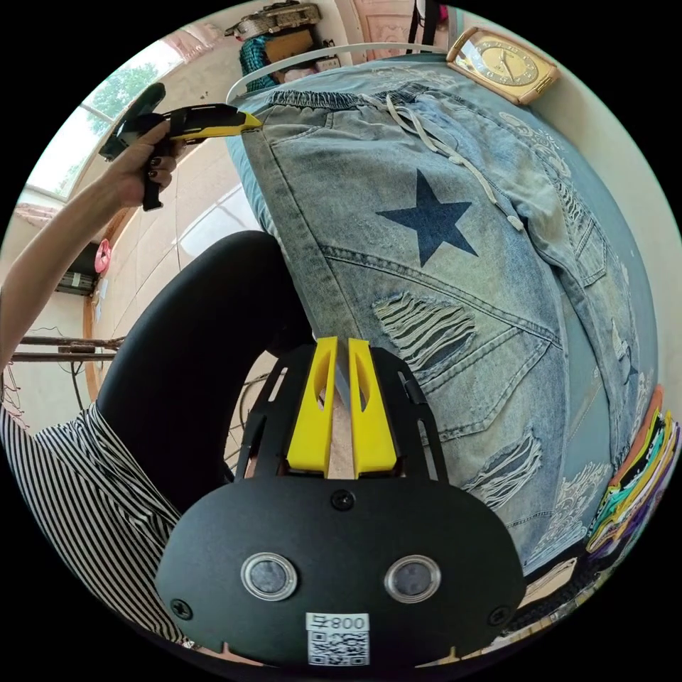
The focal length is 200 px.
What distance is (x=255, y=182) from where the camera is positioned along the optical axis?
23.8 cm

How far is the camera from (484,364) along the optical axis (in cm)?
20.4

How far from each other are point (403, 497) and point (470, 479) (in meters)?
0.257

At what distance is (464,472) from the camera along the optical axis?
20.2 cm

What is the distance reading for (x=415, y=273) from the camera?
21.7 cm

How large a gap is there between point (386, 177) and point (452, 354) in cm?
24.6

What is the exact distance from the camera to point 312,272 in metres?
0.226

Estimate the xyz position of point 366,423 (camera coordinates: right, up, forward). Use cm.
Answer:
(0.9, -2.9, 7.2)

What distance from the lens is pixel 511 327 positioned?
0.197 meters

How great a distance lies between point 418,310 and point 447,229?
116 millimetres

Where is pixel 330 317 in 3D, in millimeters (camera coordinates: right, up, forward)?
(-15, 34, 224)

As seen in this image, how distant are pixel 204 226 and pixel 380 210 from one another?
4.623 feet

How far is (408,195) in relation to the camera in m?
0.208

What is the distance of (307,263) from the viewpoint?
226 millimetres

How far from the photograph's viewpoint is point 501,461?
0.193m

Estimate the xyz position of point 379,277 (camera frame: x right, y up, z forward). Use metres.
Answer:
(0.041, 0.081, 0.221)

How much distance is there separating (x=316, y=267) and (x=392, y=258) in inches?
3.59

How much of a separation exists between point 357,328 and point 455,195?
0.755 ft
